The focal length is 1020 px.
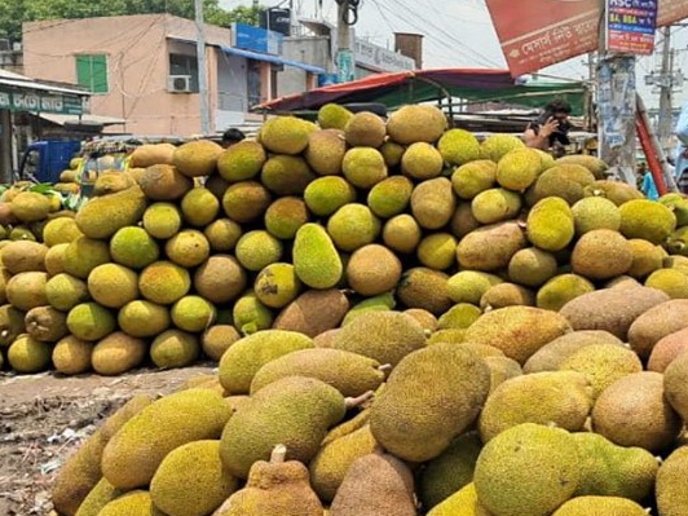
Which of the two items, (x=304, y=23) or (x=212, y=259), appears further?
(x=304, y=23)

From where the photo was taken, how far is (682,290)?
17.7 ft

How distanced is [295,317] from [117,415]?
2.25 meters

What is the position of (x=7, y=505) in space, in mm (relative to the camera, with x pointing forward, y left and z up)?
(4489, 1526, -1121)

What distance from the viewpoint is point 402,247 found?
6.37 metres

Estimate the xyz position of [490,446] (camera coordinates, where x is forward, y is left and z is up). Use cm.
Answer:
(297, -42, -54)

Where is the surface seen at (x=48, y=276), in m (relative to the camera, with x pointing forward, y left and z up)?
(7.03, 2.08, -0.13)

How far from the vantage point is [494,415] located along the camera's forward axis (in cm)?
321

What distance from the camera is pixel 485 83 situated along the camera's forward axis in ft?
46.8

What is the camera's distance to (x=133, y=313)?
6617 millimetres

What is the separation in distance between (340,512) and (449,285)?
3.05 metres

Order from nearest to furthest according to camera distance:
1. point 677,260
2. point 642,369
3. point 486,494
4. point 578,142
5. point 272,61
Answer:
point 486,494 → point 642,369 → point 677,260 → point 578,142 → point 272,61

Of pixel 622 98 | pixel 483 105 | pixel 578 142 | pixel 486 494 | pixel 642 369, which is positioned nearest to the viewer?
pixel 486 494

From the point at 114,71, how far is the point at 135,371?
31.5 metres

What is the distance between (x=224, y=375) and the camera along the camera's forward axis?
13.5ft

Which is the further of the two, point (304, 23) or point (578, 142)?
point (304, 23)

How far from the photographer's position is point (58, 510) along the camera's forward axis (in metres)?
4.14

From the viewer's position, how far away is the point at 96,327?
6706mm

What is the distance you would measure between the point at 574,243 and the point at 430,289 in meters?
0.88

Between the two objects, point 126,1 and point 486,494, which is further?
point 126,1

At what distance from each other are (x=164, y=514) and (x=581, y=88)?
510 inches

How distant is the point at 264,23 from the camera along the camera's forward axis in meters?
45.3

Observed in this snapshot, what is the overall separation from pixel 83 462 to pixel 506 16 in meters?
5.40
